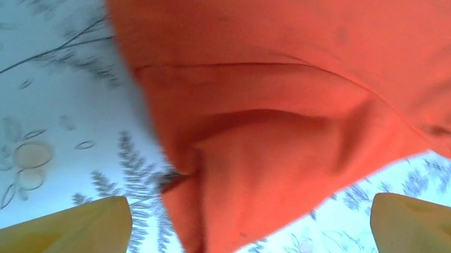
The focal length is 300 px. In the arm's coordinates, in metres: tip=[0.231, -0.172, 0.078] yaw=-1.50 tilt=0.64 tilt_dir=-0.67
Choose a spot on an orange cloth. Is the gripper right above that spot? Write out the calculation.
Orange cloth: at (304, 54)
Spot straight below the gripper: (208, 179)
Offset right in the picture ≈ 0.066 m
Offset up in the picture ≈ 0.062 m
Picture right, in the arm's axes = (cos(yaw), sin(yaw)) = (cos(-1.50), sin(-1.50)) = (0.071, -0.997)
Picture up, in the arm's axes = (-sin(yaw), cos(yaw)) = (0.997, 0.071)
Move = offset right × picture right + offset up × picture up = 0.066 × (0.071, -0.997) + 0.062 × (0.997, 0.071) = (0.067, -0.061) m
Goal = tip + move = (0.231, -0.172) + (0.067, -0.061) = (0.298, -0.233) m
Length of the move = √(0.067² + (-0.061)²) = 0.091 m
Lined up (within 0.02 m)? 0.091 ≥ 0.02, so no
